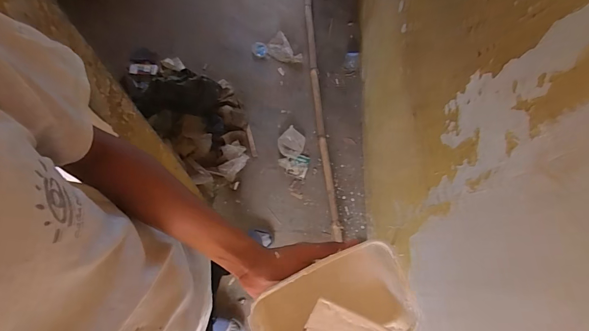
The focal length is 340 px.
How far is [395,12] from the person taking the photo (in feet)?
4.03

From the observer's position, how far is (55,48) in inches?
13.10

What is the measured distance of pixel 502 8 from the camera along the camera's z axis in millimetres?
635

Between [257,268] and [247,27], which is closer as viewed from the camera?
[257,268]

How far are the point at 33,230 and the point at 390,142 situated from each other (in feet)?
4.42

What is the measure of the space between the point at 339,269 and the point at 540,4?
1.744 feet

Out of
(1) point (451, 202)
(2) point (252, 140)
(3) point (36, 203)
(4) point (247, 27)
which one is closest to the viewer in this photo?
(3) point (36, 203)

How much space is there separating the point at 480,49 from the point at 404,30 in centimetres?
48.4

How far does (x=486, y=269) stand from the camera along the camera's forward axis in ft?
2.20

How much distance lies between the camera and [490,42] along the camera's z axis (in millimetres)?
676

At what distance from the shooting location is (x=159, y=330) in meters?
0.39

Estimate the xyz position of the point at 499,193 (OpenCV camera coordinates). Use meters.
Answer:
(0.384, 0.052, 0.633)

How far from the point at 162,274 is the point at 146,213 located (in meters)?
0.08

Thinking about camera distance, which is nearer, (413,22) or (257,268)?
(257,268)

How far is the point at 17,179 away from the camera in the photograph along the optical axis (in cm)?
21.7

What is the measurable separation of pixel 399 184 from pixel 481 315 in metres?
0.73

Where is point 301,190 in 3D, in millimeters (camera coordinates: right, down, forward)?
(31, 115, 1566)

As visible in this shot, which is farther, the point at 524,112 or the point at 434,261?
the point at 434,261

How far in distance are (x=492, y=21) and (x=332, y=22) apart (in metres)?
1.35

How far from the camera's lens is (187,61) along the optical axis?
5.701ft

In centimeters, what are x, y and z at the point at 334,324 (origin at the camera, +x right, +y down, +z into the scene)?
(3.7, 14.9, 31.7)

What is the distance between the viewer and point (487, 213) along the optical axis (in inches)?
26.49

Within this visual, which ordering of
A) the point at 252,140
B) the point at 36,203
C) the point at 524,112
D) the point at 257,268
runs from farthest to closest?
the point at 252,140, the point at 524,112, the point at 257,268, the point at 36,203
